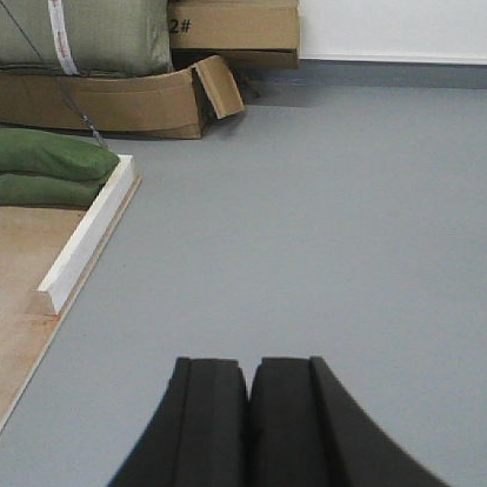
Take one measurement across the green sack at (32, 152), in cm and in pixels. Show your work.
Real span ≈ 13.0 cm
Edge pixels: (31, 172), (35, 130)
Span in the image = √((35 - 31)² + (172 - 130)²) = 42 px
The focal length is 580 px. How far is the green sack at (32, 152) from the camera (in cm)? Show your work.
Depth = focal length × real span / span in the image = 580 × 13.0 / 42 = 179.5 cm
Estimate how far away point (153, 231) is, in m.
1.705
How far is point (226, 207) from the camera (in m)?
1.799
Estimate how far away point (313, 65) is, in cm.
251.5
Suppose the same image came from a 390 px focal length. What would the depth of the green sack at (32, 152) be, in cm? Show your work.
Depth = focal length × real span / span in the image = 390 × 13.0 / 42 = 120.7 cm
